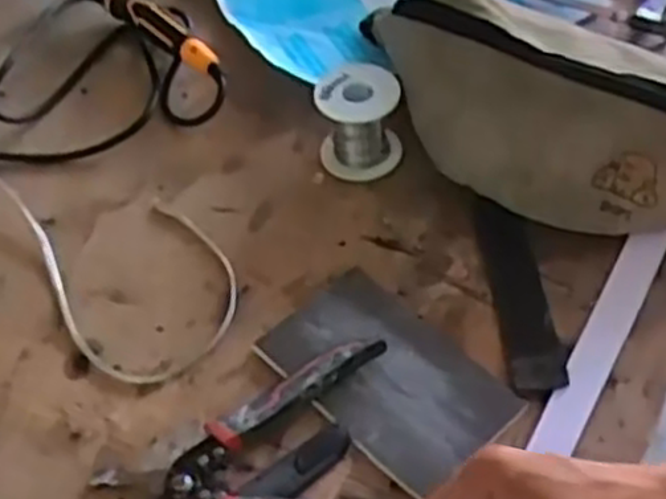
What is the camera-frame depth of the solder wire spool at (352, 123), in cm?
63.0
